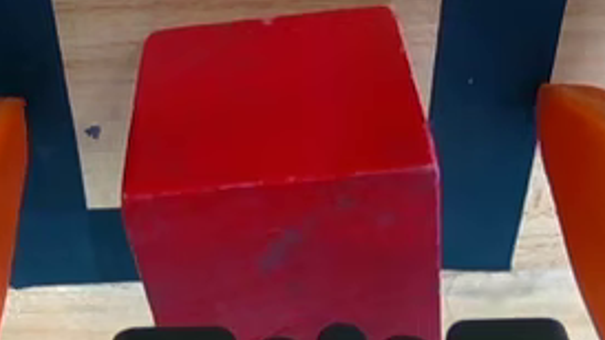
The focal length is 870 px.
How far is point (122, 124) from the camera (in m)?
0.152
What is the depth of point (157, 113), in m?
0.121
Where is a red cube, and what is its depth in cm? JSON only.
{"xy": [281, 171], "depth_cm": 11.0}
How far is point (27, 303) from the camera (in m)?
0.177
